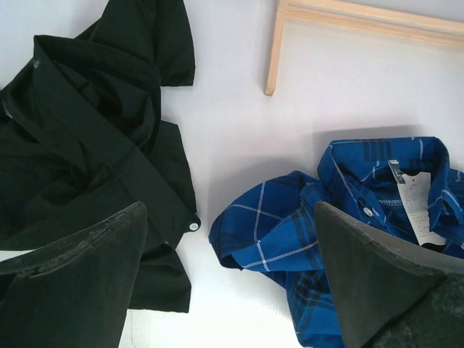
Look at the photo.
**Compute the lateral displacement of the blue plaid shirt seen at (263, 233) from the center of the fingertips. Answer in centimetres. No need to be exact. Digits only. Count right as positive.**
+3

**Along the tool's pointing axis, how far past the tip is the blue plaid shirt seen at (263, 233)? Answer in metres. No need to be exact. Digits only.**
0.07

